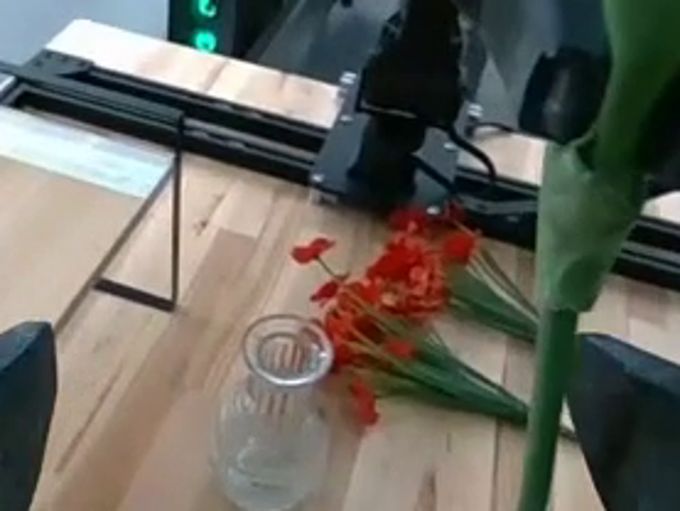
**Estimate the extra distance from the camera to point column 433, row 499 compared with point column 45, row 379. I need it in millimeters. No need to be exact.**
435 millimetres

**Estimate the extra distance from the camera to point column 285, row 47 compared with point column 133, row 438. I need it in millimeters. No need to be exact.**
2026 millimetres

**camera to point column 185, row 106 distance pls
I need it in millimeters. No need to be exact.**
793 millimetres

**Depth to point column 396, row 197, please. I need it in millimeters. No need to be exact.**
730 millimetres

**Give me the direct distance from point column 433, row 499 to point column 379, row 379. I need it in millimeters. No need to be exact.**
93 millimetres

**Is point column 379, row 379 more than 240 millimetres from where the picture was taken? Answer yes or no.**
Yes

